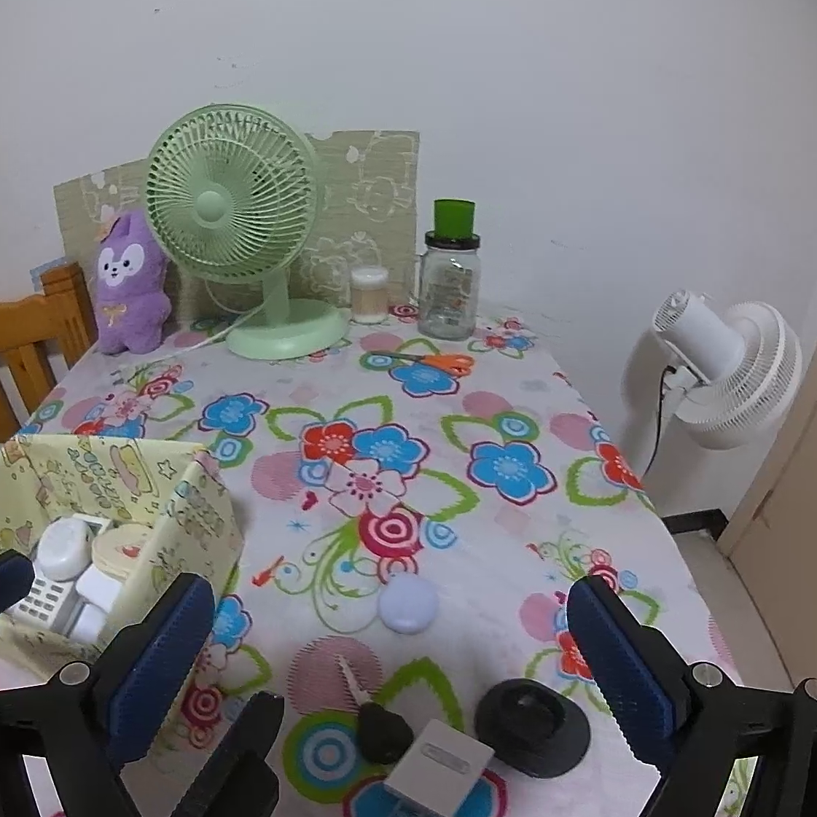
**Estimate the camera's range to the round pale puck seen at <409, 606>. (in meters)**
0.279 m

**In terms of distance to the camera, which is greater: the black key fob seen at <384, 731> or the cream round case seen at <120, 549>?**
the cream round case

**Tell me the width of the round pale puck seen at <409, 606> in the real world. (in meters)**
0.041 m

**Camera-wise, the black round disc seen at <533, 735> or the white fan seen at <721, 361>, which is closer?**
the black round disc

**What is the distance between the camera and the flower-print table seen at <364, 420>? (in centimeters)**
44.8 cm

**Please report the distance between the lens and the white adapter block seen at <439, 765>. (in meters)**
0.184 m

